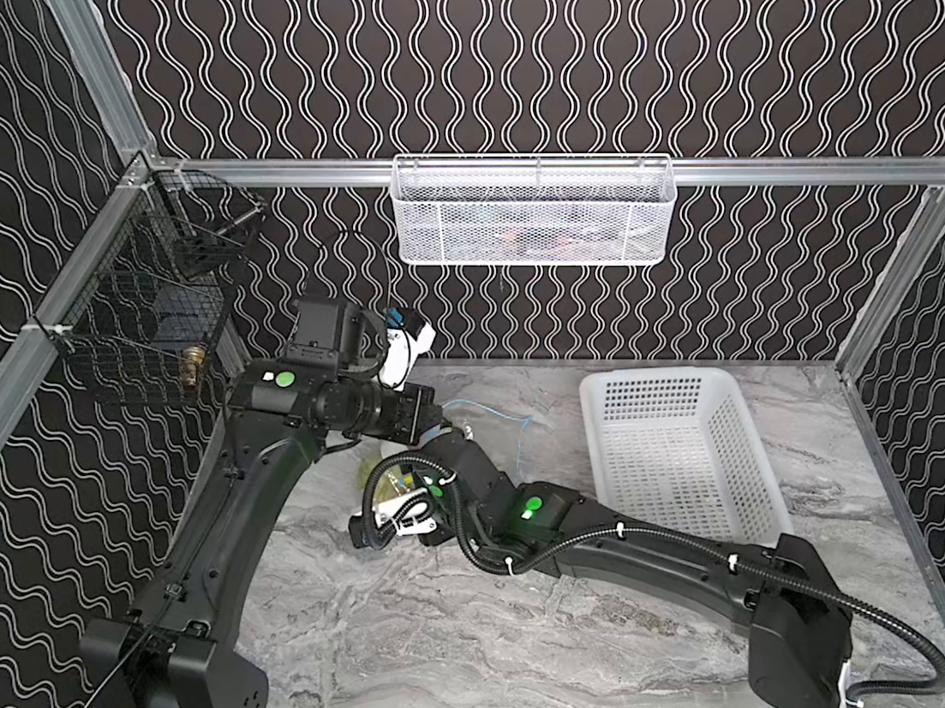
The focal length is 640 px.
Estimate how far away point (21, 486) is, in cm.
71.4
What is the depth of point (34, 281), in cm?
73.6
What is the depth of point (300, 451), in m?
0.523
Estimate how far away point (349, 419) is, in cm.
63.4
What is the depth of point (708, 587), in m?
0.509
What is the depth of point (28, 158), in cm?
72.6
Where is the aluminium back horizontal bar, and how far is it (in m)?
(163, 169), 0.927 m
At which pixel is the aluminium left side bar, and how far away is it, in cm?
(6, 381), 66.6 cm
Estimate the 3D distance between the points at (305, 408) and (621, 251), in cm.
56.9
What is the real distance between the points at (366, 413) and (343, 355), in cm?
6.5
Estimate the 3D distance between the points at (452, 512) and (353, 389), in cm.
15.8
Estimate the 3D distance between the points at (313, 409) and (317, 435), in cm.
2.7
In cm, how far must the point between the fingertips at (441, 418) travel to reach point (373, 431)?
12.8
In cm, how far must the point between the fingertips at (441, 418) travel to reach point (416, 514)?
13.9
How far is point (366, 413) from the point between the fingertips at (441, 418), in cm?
14.9
